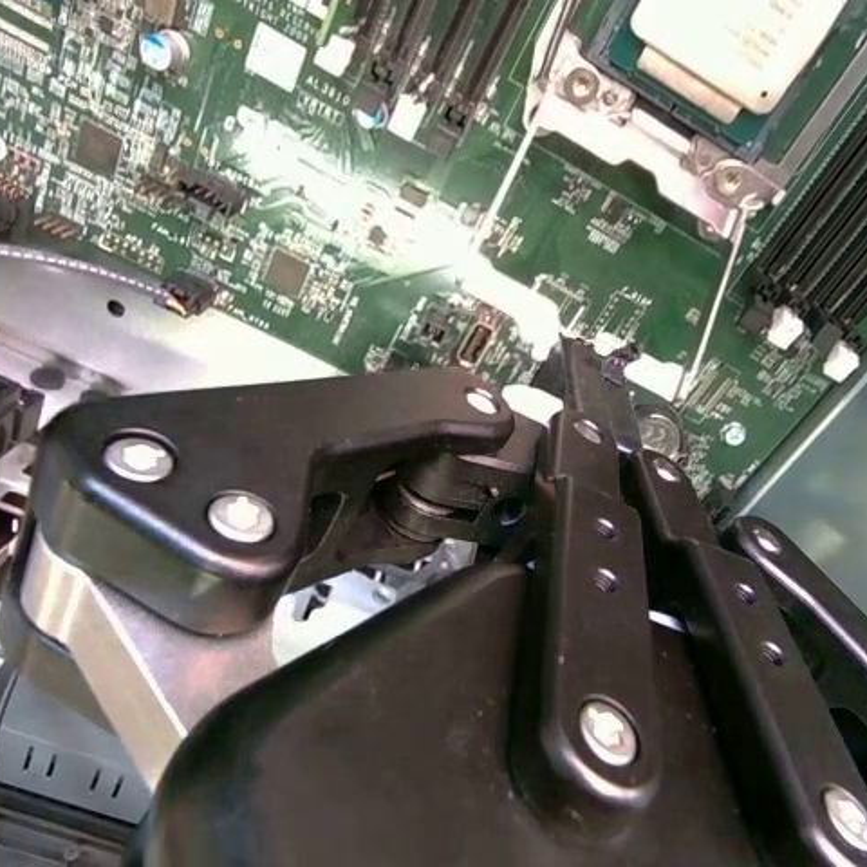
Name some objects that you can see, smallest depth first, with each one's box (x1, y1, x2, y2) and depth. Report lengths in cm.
1. black memory slot: [430, 0, 482, 99]; 17.8 cm
2. black memory slot: [457, 0, 529, 121]; 18.2 cm

